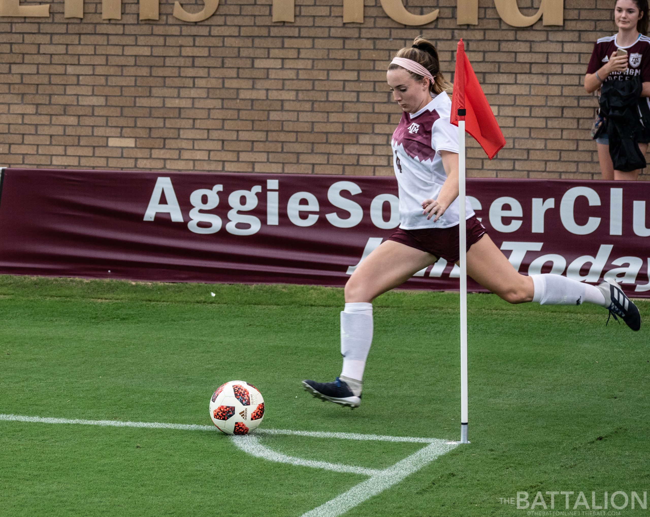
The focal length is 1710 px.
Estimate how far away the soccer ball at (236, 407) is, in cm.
891.4
